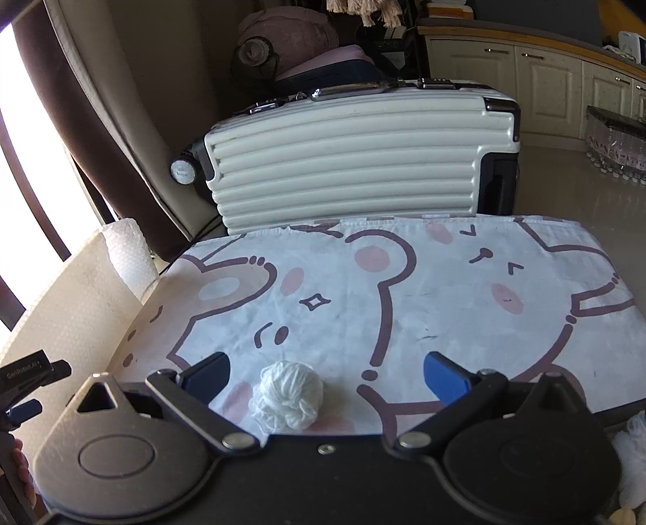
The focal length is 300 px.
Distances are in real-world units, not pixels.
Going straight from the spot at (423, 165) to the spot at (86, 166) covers 54.1 cm.
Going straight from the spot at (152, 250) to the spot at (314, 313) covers 38.1 cm.
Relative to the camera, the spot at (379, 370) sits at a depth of 27.2 cm.
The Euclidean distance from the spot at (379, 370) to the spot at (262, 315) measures 16.0 cm.
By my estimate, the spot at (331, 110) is 35.1 cm from the camera.
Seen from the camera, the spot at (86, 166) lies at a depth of 35.4 cm.
